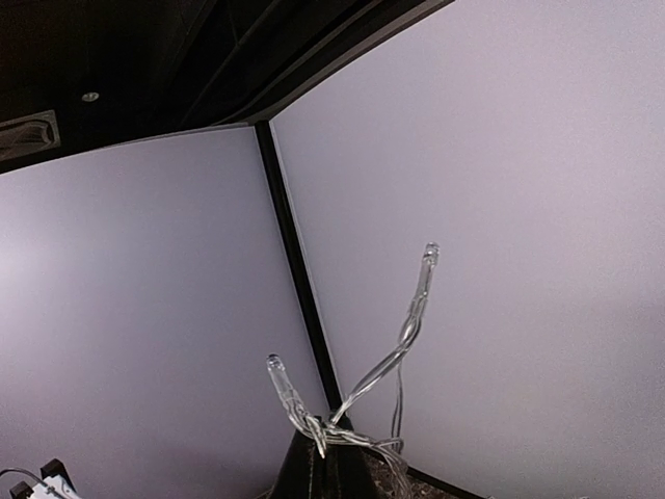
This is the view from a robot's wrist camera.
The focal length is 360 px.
Q1. i need the depth for the spot at <136, 41>
[cm] Format: JSON
A1. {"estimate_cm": 228.0}

Q2. Okay, the spot at <530, 278> versus the spot at <248, 26>: which one's closer to the camera? Format: JSON
A2. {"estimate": "spot at <530, 278>"}

Q3. Could you estimate how far the spot at <501, 479> is from the camera in cm? Format: JSON
A3. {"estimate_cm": 56.1}

Q4. Depth of the spot at <104, 266> from the viewer in cm? Format: JSON
A4. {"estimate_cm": 66.7}

